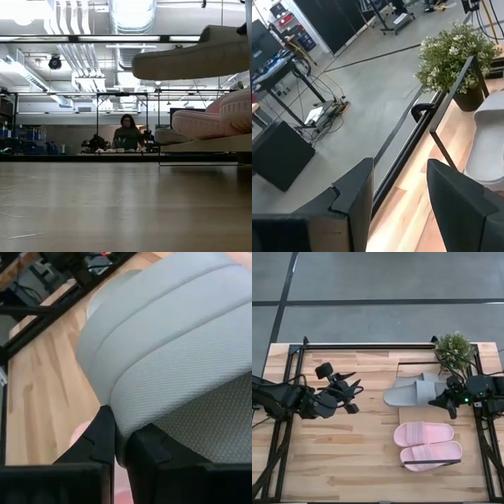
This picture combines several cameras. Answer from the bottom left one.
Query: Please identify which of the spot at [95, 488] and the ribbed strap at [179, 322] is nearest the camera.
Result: The spot at [95, 488]
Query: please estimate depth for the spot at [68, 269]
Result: Approx. 0.626 m
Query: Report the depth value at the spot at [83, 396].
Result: Approx. 0.453 m
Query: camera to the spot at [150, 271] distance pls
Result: Approx. 0.099 m
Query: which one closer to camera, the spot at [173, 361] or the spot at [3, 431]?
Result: The spot at [173, 361]
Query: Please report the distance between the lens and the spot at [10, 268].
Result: Approx. 1.405 m
